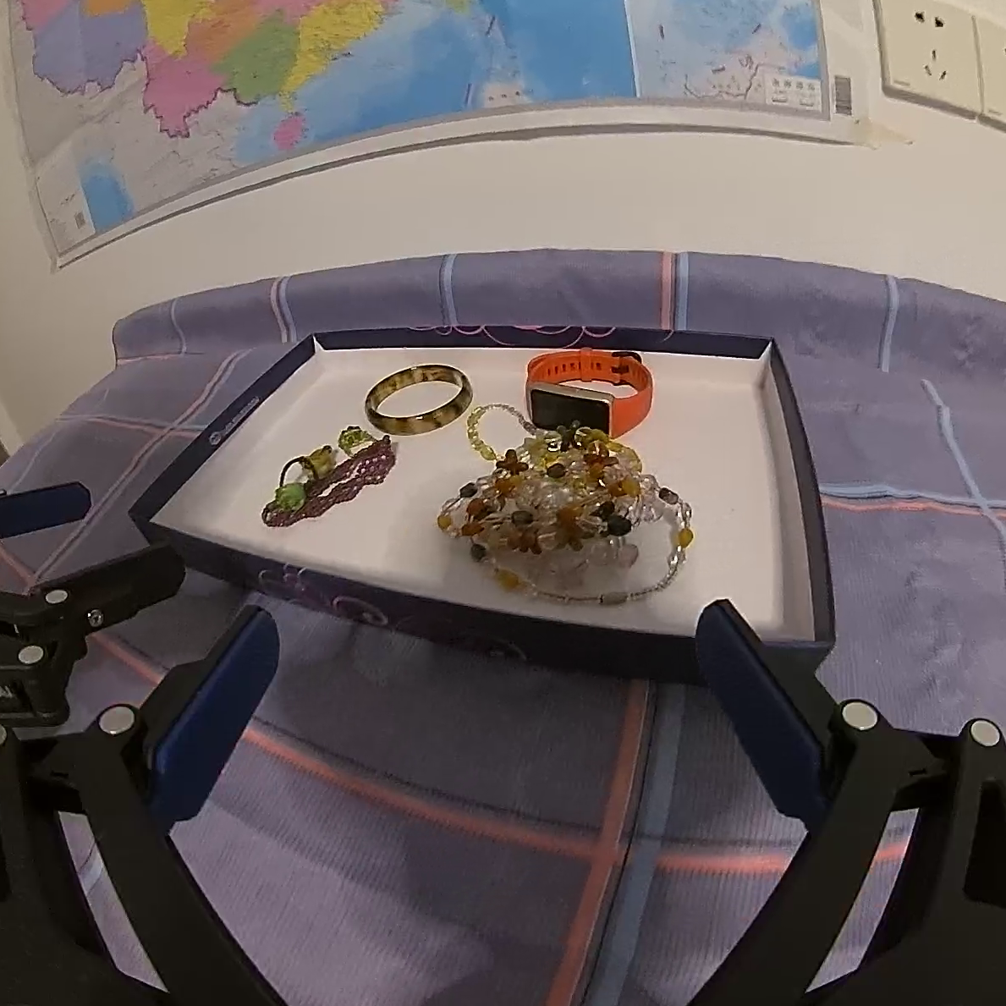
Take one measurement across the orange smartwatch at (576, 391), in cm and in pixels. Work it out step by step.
Physical span ~ 6.2 cm
Edges: (526, 387), (651, 397)
Span in the image = sqrt((651 - 526)**2 + (397 - 387)**2) = 125 px
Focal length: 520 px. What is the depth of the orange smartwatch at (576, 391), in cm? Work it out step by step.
Depth = focal length * physical span / span in the image = 520 * 6.2 / 125 = 25.8 cm
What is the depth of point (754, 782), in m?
0.117
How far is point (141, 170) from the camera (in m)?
0.409
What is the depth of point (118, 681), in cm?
17.4
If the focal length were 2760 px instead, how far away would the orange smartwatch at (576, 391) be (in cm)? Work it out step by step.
Depth = focal length * physical span / span in the image = 2760 * 6.2 / 125 = 136.9 cm
